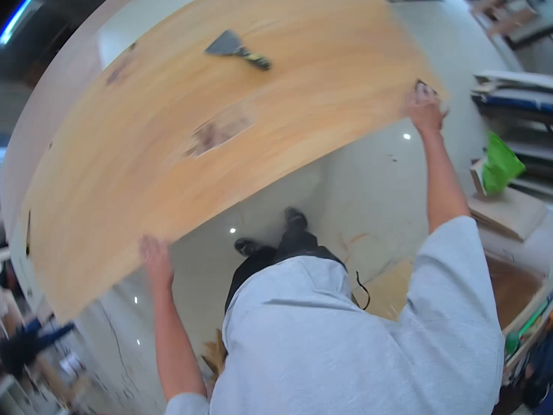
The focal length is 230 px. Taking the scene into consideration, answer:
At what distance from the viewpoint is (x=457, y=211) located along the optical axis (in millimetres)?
300

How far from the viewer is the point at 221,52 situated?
50.5 cm

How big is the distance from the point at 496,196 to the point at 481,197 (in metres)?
0.107

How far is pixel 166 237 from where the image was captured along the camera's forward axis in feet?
1.836

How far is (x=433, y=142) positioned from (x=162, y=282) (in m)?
0.663

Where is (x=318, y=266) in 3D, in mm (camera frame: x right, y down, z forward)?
(93, 131, 502)

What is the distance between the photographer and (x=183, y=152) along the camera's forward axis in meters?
0.556

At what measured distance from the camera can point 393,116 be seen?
497 millimetres

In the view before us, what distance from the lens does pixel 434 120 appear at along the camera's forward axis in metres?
0.406

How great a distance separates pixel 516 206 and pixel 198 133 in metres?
1.554

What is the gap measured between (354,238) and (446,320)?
1209 mm

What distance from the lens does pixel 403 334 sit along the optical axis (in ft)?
0.627

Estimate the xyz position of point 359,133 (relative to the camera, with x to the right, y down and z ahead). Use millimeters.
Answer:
(191, -177, 501)

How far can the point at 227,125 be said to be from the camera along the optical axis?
533mm

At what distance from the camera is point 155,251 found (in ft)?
1.803

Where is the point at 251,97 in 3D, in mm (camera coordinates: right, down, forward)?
(-65, -269, 518)
